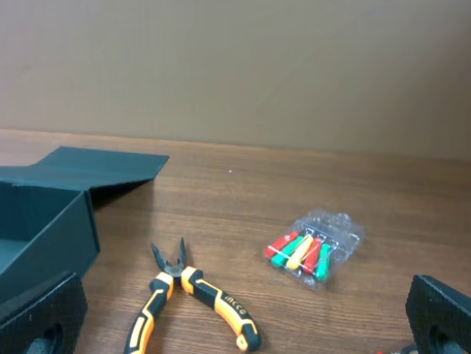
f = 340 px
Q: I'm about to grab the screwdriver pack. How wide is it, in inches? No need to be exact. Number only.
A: 3
